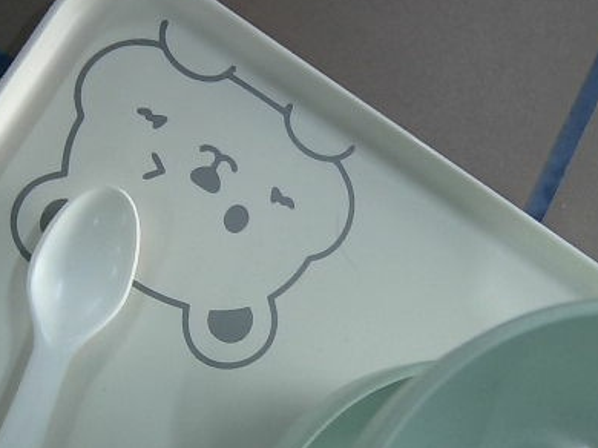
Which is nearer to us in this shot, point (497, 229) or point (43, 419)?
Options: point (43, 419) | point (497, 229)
point (43, 419)
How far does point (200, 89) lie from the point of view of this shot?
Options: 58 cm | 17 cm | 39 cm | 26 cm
26 cm
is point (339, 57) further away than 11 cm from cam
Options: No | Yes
Yes
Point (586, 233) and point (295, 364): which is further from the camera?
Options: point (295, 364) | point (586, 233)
point (586, 233)
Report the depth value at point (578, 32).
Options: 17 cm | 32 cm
32 cm
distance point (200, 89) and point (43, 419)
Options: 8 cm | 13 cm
13 cm
